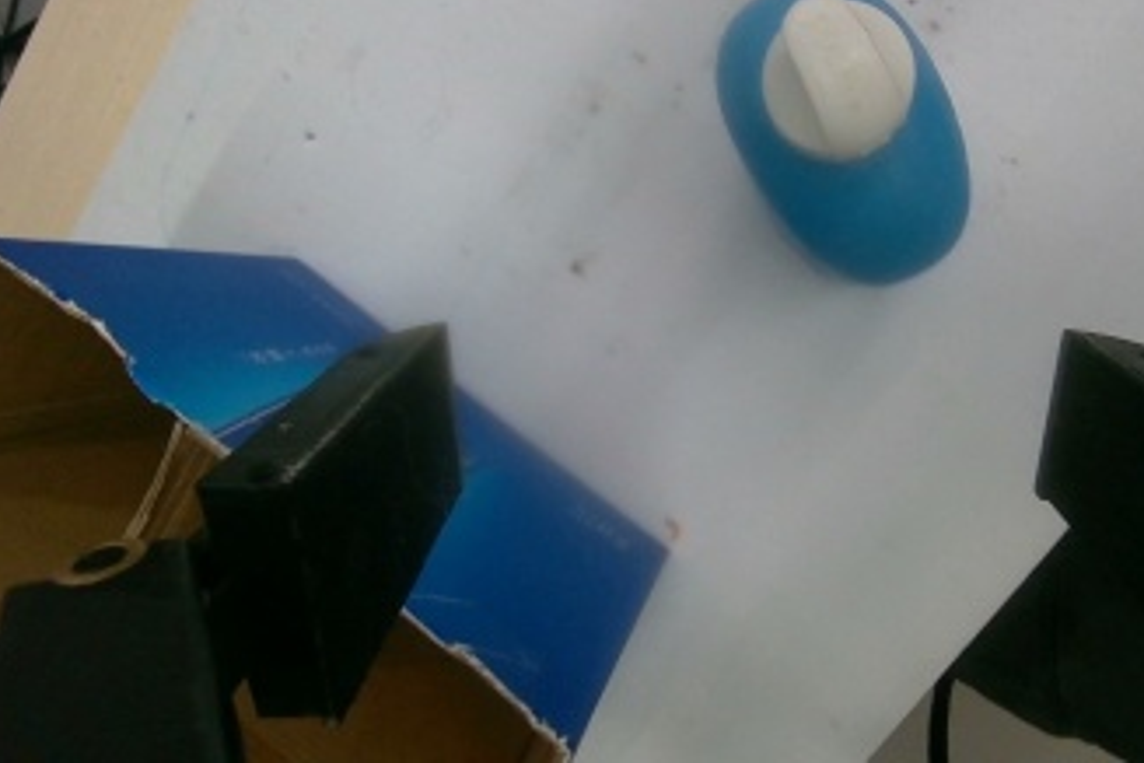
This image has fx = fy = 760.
Do you know how wide the white cap seen at (837, 68) is? -> 0.030 meters
Can you estimate how far the white cap seen at (837, 68) is from the box seen at (110, 442)? -> 0.354 meters
Quick one: the box seen at (110, 442) or the white cap seen at (837, 68), which is farther out from the camera? -> the box
